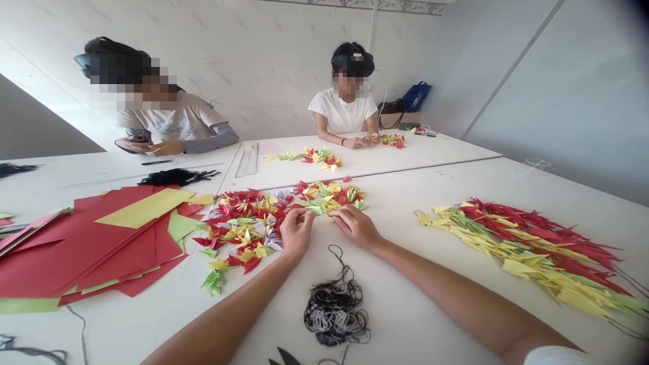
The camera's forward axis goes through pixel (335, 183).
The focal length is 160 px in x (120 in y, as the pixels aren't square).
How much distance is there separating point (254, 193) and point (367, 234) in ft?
1.284

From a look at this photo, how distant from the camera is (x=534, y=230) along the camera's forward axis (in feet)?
1.286

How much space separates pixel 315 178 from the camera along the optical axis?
579mm

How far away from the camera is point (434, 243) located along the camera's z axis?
372mm

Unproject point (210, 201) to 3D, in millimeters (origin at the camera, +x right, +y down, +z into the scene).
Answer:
(-385, 75, 494)

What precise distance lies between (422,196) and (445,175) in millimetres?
201

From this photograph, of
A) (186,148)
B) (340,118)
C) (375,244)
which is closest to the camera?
(375,244)

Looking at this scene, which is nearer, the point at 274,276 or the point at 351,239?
the point at 274,276

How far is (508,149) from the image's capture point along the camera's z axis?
104.7cm

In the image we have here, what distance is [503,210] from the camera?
0.448 meters

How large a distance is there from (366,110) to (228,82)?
1.452 meters

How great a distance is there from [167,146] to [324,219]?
810 mm

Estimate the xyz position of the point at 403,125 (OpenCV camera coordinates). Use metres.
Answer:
(0.482, -0.537, 1.131)

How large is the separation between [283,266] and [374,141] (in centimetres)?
78.4

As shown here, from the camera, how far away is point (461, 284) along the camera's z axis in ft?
0.862

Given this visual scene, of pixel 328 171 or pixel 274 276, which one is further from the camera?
pixel 328 171

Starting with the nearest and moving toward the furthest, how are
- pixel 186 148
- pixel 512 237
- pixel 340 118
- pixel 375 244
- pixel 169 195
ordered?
pixel 375 244 < pixel 512 237 < pixel 169 195 < pixel 186 148 < pixel 340 118

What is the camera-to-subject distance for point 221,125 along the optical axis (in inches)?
33.54

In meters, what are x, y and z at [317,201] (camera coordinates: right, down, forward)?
(-0.050, 0.072, 0.466)

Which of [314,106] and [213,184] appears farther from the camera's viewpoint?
[314,106]

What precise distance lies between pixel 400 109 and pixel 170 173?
7.128ft

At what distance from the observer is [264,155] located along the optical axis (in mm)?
751

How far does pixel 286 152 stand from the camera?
2.486ft
